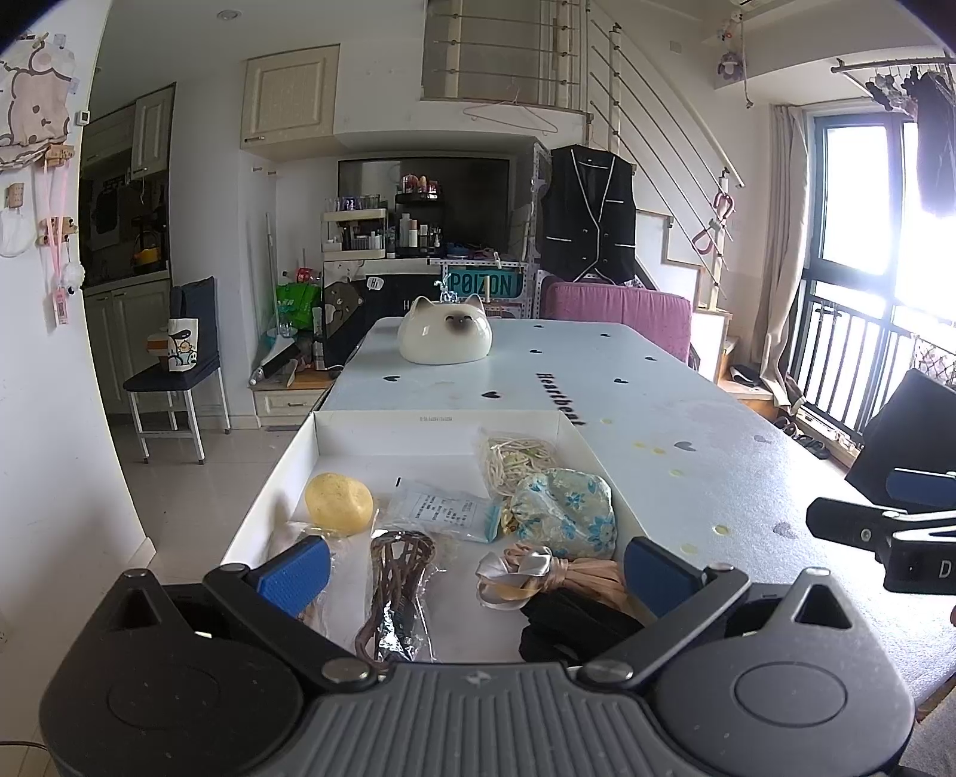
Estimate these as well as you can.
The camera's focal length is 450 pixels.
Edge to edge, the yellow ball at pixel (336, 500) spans 2 inches.
